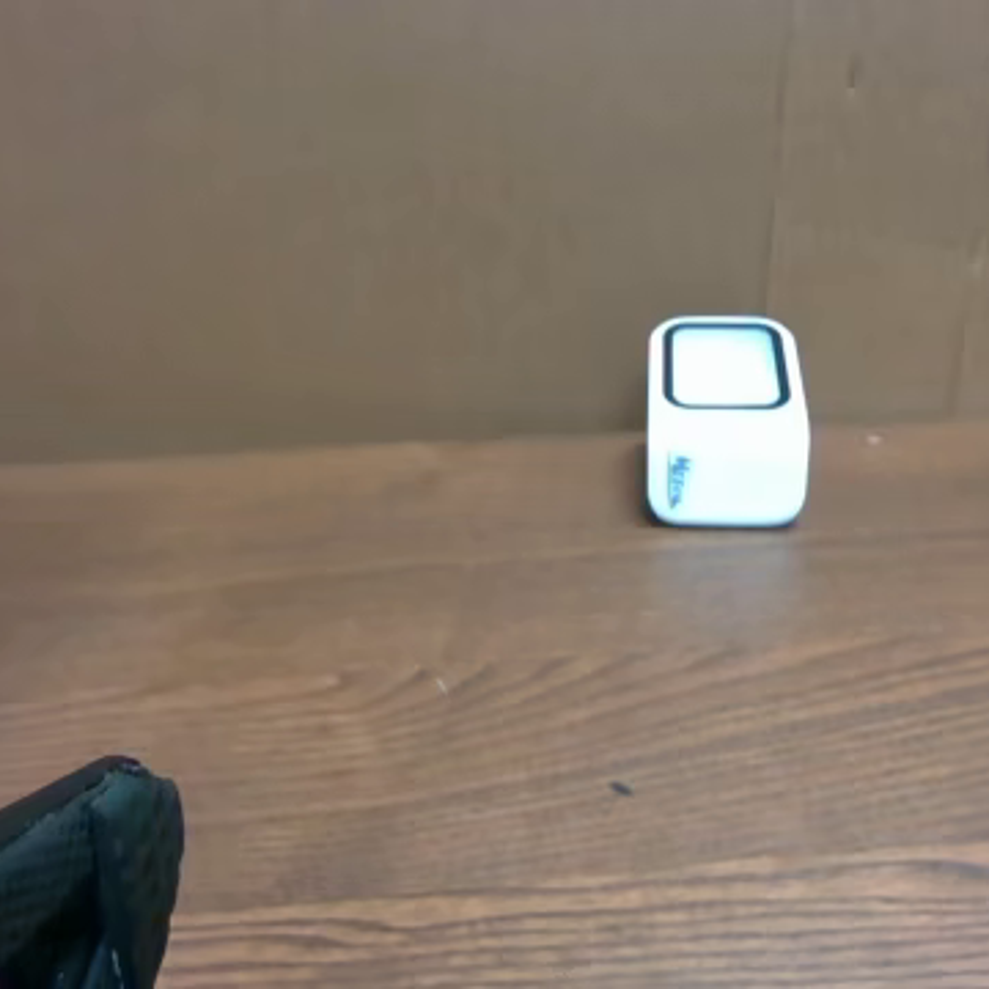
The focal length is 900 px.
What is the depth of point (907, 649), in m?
0.41
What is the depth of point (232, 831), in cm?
32.5
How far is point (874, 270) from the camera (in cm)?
60.6
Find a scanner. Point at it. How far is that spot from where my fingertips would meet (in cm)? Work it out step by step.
Where the fingertips would meet: at (585, 813), depth ≈ 9.5 cm
Scanner: at (726, 421), depth ≈ 49.6 cm
Forward = object depth - fingertip depth = 49.6 - 9.5 = 40.1 cm
Right of the fingertips ≈ 7.4 cm
Down from the fingertips ≈ -7.6 cm
Straight-line distance = sqrt(forward^2 + right^2 + down^2) = sqrt(40.1^2 + 7.4^2 + (-7.6)^2) = 41.5 cm
